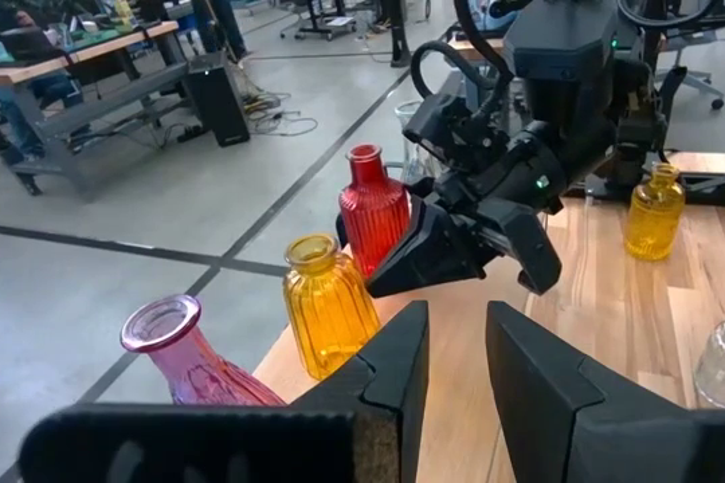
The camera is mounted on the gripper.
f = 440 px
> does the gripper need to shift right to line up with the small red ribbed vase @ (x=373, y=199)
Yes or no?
No.
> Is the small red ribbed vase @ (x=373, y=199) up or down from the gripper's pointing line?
Down.
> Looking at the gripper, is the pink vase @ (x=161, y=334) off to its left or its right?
Left!
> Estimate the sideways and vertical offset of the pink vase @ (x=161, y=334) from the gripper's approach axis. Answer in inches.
5.0in left / 1.9in down.
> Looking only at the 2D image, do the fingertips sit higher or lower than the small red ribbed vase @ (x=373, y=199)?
Lower.
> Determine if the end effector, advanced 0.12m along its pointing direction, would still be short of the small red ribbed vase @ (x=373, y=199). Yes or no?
Yes.
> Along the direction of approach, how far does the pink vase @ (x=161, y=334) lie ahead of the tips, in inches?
Approximately 2.8in.
